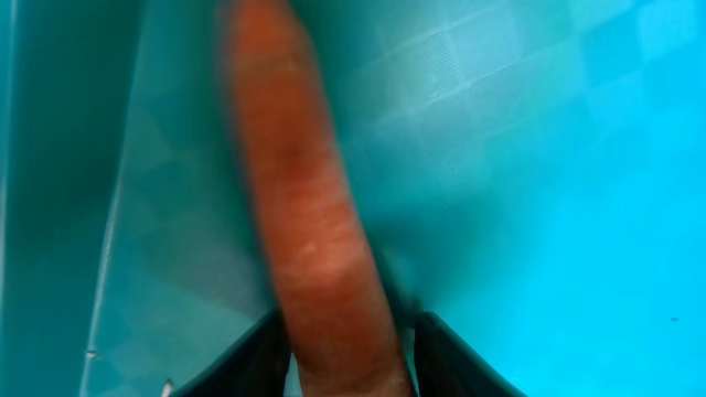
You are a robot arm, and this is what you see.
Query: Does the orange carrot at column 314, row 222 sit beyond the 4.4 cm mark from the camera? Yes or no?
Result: Yes
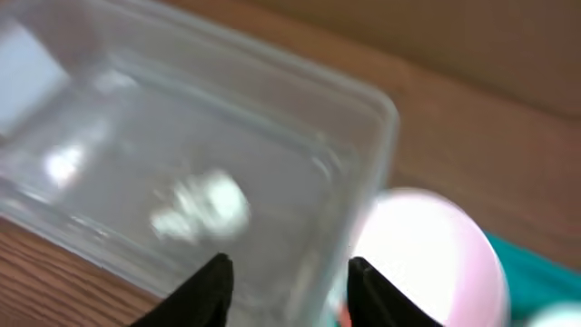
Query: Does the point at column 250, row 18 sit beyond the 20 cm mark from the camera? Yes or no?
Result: Yes
